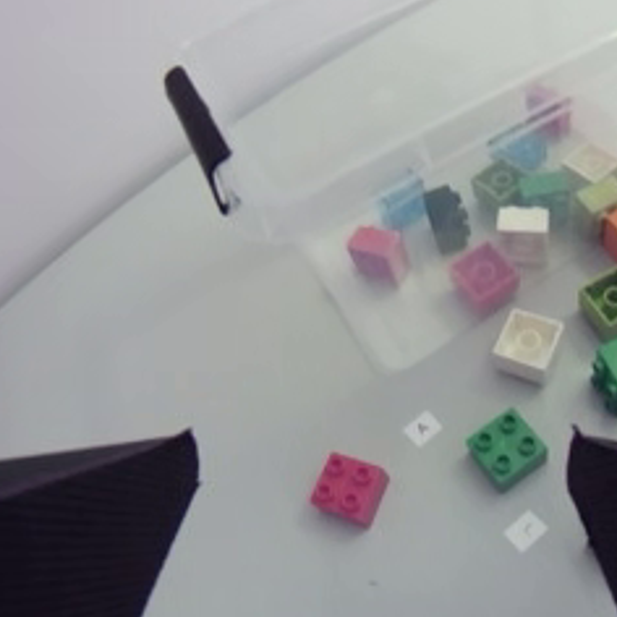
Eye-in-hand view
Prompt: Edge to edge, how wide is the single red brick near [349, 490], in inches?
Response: 1.5 inches.

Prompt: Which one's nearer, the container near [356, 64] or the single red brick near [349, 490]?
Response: The single red brick.

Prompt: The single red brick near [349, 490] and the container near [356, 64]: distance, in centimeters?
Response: 26.3 centimeters.

